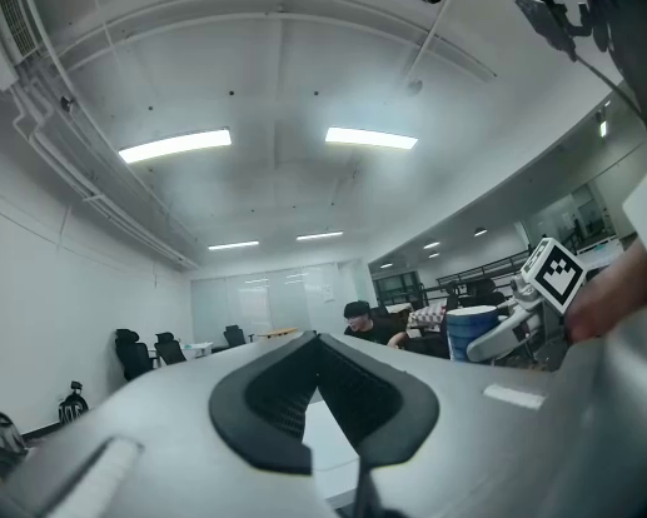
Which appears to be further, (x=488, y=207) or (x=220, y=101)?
(x=488, y=207)

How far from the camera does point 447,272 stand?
26.658 ft

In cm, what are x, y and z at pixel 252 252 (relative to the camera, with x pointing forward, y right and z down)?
(573.2, -226.1, -20.0)

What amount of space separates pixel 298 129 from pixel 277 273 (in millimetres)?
4170

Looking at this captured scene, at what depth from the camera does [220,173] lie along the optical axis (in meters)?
3.092

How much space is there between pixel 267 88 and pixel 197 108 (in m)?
0.986

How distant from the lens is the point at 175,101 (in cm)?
150.9

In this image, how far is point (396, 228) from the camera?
15.944 ft

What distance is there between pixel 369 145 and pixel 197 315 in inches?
250.47

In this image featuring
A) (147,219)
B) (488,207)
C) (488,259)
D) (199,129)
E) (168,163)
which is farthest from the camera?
(488,259)

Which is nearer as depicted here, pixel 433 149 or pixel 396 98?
pixel 396 98

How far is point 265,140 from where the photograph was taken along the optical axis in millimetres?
2660

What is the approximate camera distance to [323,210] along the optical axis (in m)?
5.618

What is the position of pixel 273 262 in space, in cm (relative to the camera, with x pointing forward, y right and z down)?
(580.3, -157.2, 11.0)

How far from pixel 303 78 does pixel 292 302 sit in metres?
5.321

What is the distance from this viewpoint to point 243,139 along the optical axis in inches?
99.00

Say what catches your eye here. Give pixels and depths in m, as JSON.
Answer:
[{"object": "cup", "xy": [471, 332], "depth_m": 0.202}]

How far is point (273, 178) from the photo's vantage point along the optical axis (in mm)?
3667
